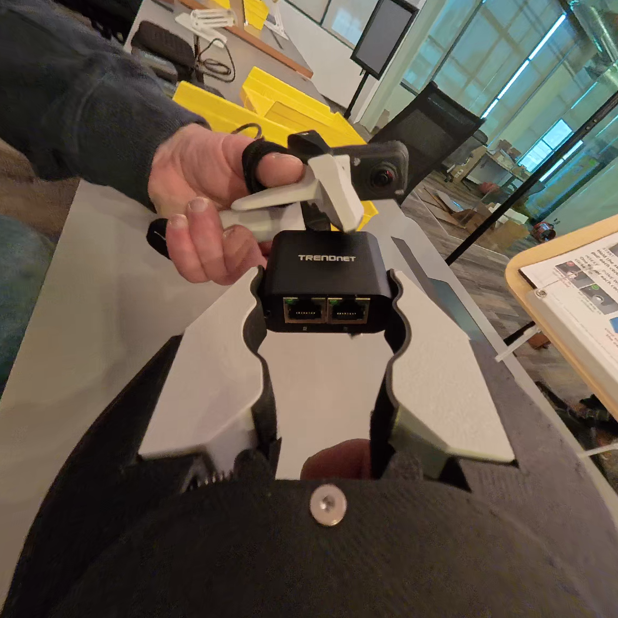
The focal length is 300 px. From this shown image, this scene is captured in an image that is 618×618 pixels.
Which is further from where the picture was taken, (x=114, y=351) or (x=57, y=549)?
(x=114, y=351)

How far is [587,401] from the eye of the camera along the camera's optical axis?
199.4 centimetres

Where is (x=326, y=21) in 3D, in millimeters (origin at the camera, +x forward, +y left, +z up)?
(4043, -261, 4030)

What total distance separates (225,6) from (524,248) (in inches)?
203.80

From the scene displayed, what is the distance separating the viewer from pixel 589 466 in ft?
1.561

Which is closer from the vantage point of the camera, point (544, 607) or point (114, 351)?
point (544, 607)

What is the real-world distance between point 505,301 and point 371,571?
337.2 centimetres

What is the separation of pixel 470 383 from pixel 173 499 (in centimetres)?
6.9

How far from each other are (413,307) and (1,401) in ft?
0.892

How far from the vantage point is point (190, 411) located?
0.234 feet

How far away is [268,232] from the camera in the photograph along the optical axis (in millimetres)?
208

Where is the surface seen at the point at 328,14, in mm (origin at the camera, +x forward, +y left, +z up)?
(3981, -288, 4070)

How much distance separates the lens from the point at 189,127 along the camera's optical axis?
224 mm

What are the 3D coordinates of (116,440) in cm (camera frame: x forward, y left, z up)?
(6.6, 4.0, -2.7)

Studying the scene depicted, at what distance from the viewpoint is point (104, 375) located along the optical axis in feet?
0.822

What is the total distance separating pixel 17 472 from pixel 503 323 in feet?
9.582

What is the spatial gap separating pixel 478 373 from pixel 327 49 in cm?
568.7

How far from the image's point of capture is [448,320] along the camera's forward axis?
0.097m

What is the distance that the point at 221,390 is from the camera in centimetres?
7.6

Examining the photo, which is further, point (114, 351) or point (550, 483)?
point (114, 351)

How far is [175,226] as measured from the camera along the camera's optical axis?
0.621 ft
